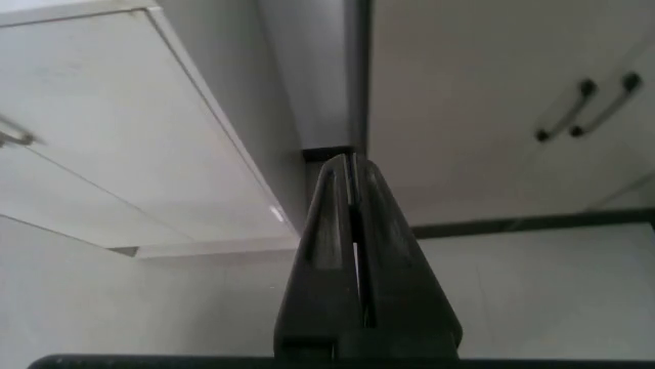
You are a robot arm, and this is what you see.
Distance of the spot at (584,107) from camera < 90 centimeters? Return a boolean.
True
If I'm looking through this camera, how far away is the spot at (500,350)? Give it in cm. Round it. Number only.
94
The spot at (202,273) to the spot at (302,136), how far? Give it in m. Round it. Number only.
0.54
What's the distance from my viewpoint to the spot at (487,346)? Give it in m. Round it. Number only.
0.96
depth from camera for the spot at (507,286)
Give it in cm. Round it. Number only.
101
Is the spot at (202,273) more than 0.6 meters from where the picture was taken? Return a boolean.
True
